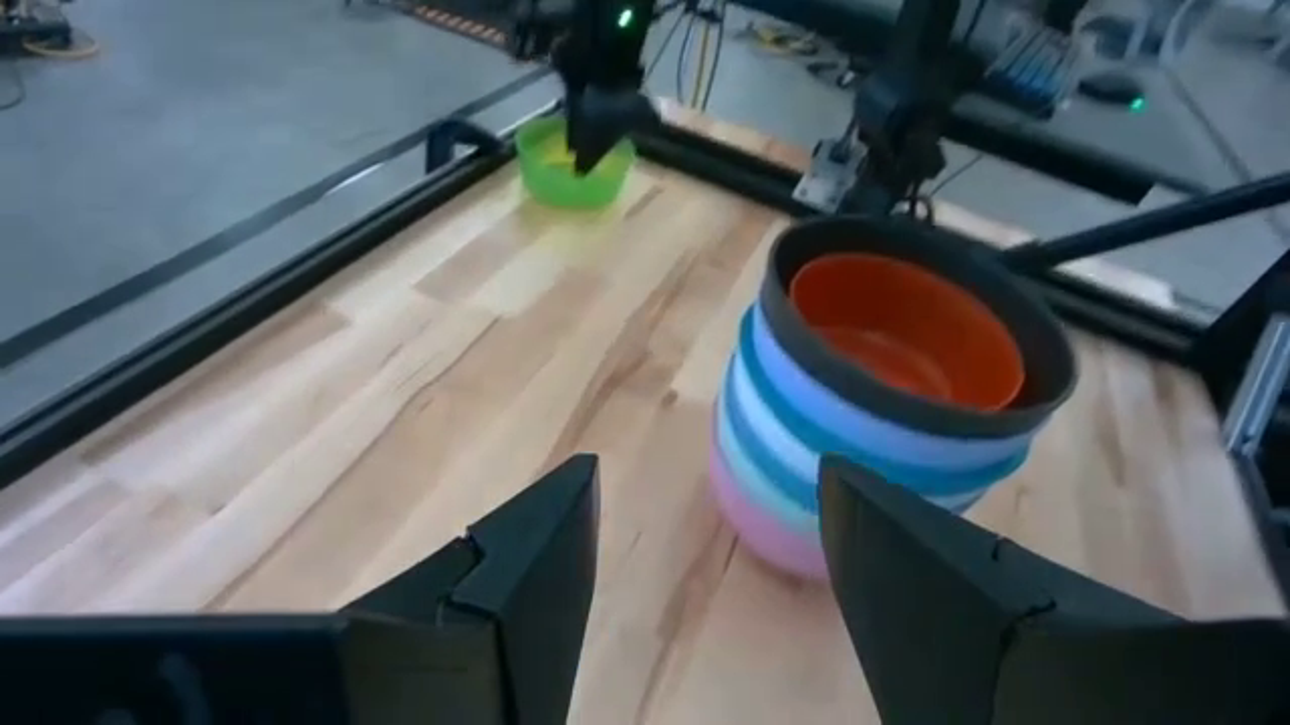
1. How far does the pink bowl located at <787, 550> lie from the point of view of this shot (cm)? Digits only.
34.5
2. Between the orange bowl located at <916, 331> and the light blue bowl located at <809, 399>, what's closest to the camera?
light blue bowl
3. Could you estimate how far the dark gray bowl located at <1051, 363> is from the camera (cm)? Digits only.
30.6
